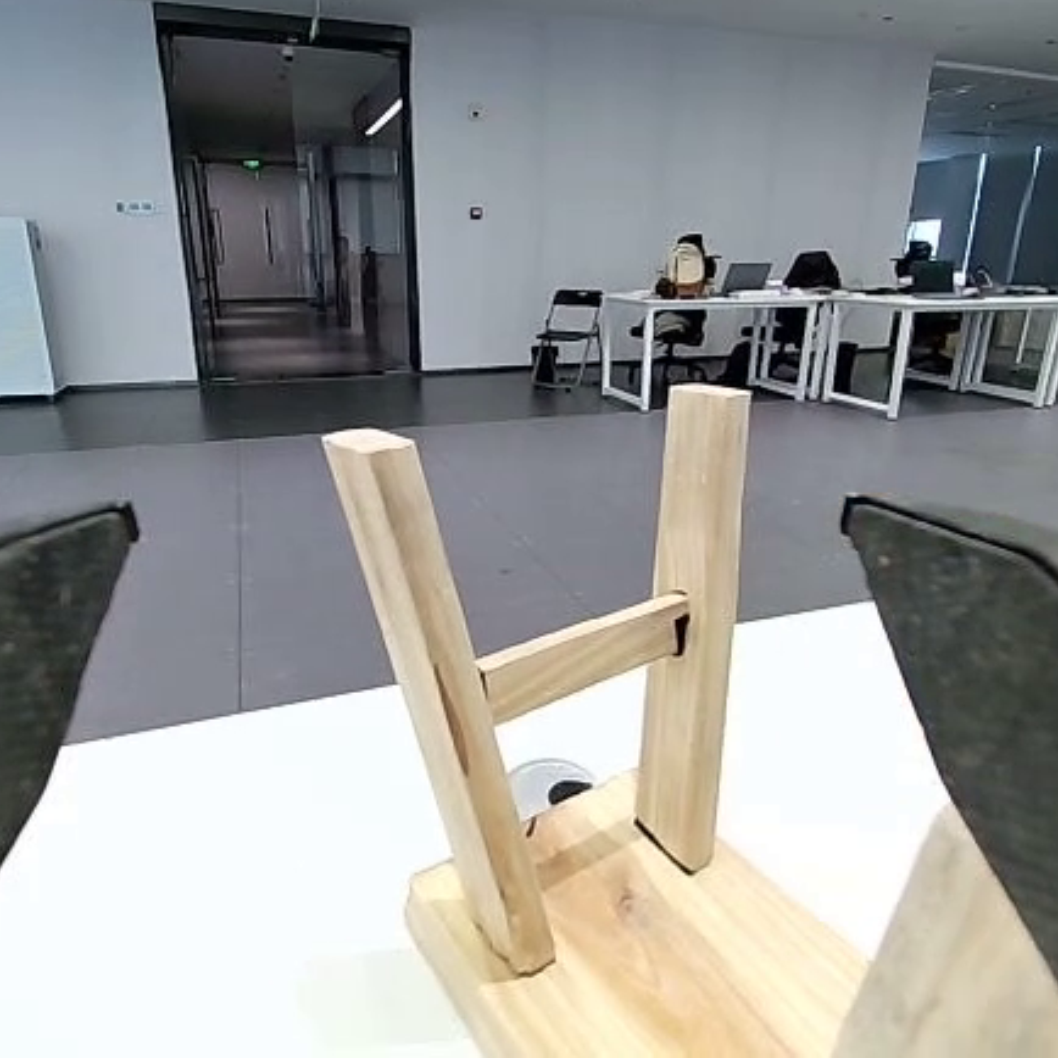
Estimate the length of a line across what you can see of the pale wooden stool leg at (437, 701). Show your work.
Actual span ≈ 2.7 cm
Endpoints: (411, 710), (481, 688)
Span in pixels = √((481 − 411)² + (710 − 688)²) = 73 px
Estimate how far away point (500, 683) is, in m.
0.267
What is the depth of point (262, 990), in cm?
31.0
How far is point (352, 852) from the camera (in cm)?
38.0
